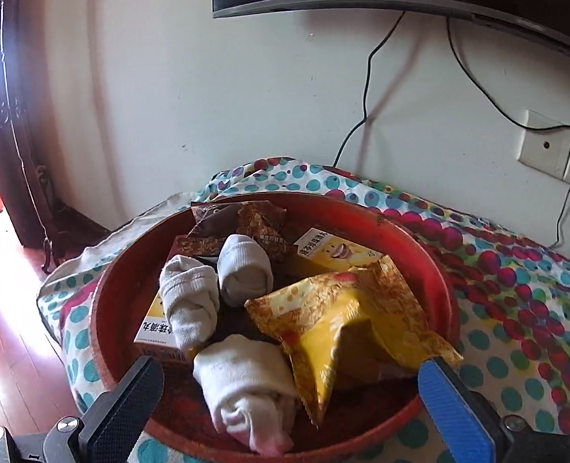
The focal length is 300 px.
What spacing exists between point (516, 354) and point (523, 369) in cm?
1.9

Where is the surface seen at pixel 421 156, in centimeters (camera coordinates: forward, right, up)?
(45.1, 22.1, 12.9)

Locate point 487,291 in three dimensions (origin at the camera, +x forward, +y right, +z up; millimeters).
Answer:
(284, 230, -61)

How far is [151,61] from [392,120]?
662 mm

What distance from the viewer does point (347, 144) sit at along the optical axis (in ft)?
1.70

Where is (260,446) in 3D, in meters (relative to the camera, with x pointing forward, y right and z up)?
(0.138, -0.014, -0.119)

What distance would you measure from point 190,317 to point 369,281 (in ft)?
0.43

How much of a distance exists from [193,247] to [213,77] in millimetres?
506

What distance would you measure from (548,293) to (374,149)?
14.00 inches

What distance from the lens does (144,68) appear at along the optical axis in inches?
28.19

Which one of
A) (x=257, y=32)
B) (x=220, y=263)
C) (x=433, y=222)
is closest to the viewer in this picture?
(x=220, y=263)

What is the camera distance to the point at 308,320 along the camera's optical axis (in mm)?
201

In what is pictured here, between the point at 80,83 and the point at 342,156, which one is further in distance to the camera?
the point at 80,83

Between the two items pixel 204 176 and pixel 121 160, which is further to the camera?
pixel 121 160

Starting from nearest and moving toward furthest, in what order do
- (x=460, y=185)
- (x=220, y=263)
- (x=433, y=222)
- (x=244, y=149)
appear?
1. (x=220, y=263)
2. (x=433, y=222)
3. (x=460, y=185)
4. (x=244, y=149)

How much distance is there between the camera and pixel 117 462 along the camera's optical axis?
5.8cm

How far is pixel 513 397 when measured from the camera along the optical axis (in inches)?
6.75

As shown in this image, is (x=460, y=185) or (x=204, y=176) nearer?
(x=460, y=185)

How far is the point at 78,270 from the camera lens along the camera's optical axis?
0.54 m

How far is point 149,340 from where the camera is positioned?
0.650 feet

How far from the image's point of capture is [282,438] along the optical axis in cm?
13.9

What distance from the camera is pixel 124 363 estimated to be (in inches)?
8.09

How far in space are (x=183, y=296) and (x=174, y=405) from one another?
0.08 metres
